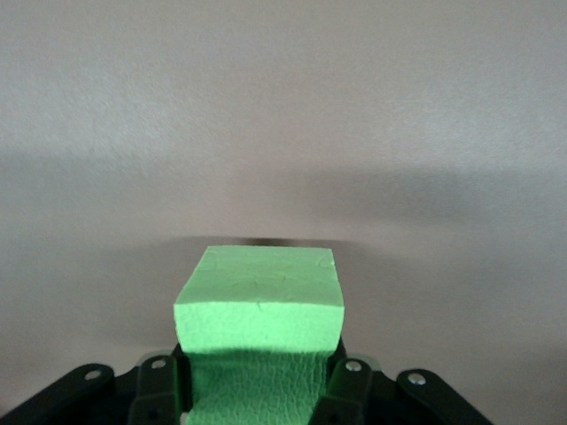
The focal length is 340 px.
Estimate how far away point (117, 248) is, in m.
0.205
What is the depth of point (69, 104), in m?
0.190
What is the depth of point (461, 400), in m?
0.094
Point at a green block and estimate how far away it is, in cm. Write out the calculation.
Pixel: (259, 310)
Opposite edges: (178, 335), (339, 335)
Span in the image = 339 - 178 = 161 px
Actual span ~ 5.5 cm
Distance = focal length * actual span / span in the image = 340 * 5.5 / 161 = 11.6 cm
